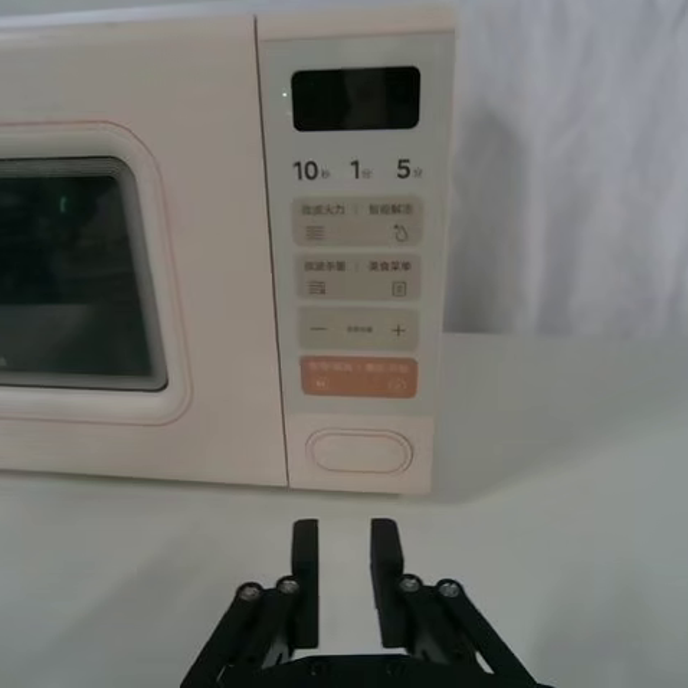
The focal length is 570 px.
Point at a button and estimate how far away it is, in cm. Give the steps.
Pixel: (377, 451)
Edge pixels: (307, 451), (412, 451)
Apparent size = 412 - 307 = 105 px
True size ~ 5.7 cm
Distance from the camera = focal length * true size / apparent size = 570 * 5.7 / 105 = 30.9 cm
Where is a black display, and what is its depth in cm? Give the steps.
Pixel: (333, 98)
Edge pixels: (293, 100), (419, 97)
Apparent size = sqrt((419 - 293)**2 + (100 - 97)**2) = 126 px
True size ~ 5.2 cm
Distance from the camera = focal length * true size / apparent size = 570 * 5.2 / 126 = 23.5 cm
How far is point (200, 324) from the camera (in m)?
0.288
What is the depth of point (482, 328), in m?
0.623
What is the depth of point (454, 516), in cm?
32.1
